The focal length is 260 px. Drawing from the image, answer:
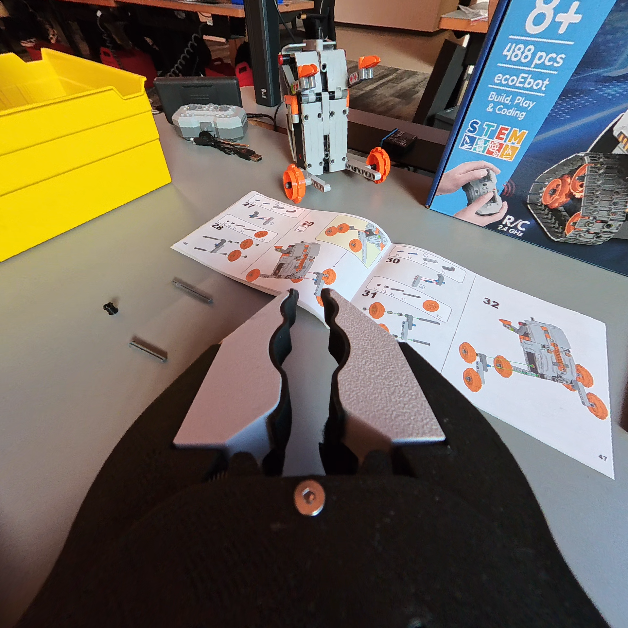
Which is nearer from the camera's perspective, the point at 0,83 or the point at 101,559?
the point at 101,559

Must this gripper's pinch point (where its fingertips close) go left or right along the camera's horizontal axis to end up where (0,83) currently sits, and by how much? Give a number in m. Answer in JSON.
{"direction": "left", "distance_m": 0.369}

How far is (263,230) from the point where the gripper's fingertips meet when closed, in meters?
0.155

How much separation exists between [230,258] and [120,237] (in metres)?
0.122

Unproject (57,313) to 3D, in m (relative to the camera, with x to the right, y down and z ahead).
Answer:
(-0.207, -0.001, 0.213)

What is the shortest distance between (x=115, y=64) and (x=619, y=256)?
3.881 metres

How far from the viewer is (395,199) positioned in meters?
0.323

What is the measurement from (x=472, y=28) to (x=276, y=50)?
1.092m

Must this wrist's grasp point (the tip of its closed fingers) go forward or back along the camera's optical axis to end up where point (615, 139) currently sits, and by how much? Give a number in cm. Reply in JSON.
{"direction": "forward", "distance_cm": 4.1}

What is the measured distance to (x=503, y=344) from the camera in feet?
0.655

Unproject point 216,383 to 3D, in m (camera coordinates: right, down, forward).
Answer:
(-0.029, 0.021, 0.079)

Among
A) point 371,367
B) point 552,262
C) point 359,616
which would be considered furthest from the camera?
point 552,262

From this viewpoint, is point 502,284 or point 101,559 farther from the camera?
point 502,284

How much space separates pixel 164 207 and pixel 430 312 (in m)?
0.307

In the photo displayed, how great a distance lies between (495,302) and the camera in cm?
22.4

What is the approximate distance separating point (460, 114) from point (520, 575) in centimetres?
31.2

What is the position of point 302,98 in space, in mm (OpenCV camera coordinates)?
(-13, -228, 278)

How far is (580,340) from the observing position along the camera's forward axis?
0.665 feet

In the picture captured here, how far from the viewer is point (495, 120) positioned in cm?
22.6

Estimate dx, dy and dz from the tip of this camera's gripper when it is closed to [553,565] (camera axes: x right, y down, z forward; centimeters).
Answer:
(4.2, 5.6, -10.8)

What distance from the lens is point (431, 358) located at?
0.190 m

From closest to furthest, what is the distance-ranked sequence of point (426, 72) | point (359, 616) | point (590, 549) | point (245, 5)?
point (359, 616), point (590, 549), point (245, 5), point (426, 72)

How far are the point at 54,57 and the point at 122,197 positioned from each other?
0.686ft

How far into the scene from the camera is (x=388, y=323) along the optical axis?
204 millimetres

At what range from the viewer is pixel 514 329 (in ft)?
0.682

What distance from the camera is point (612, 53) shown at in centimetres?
17.2

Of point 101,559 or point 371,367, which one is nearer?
point 101,559
